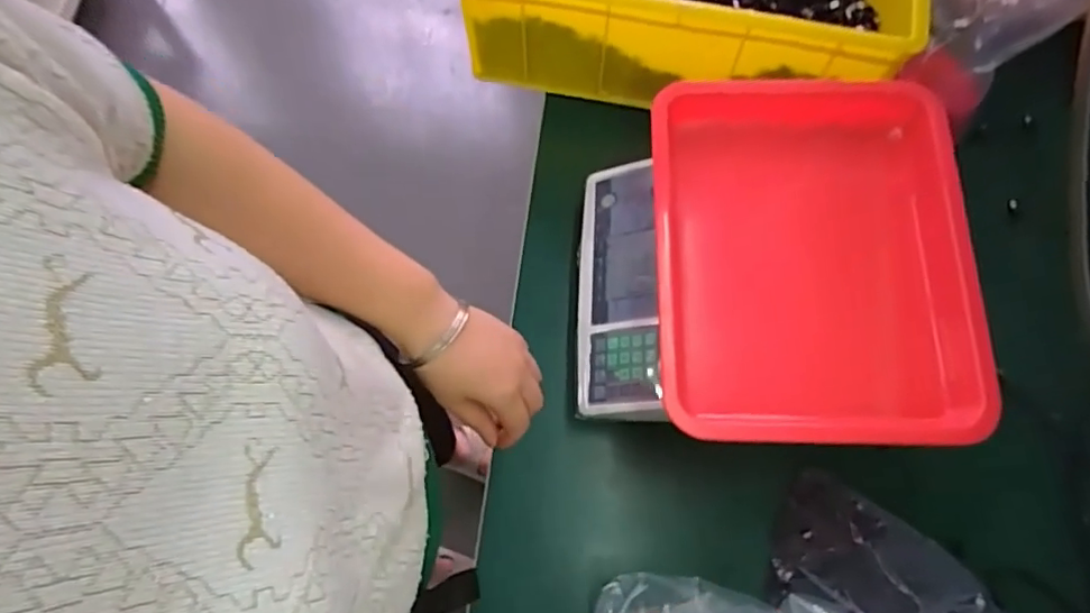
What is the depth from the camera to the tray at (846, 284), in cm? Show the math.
Edge pixels: (820, 79), (820, 445)
Actual size across the view ≈ 33.5 cm
Apparent size = 445 − 79 = 366 px
Focal length ≈ 650 px
Distance = focal length × actual size ÷ apparent size = 650 × 33.5 ÷ 366 = 59.5 cm
